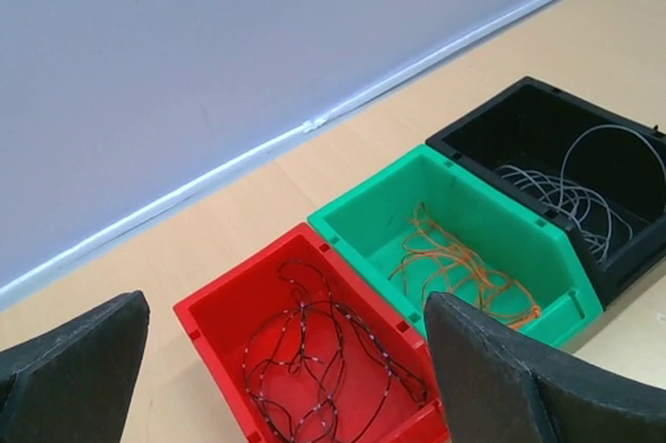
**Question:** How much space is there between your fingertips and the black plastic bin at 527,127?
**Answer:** About 400 mm straight-line.

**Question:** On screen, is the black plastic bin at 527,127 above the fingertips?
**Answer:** Yes.

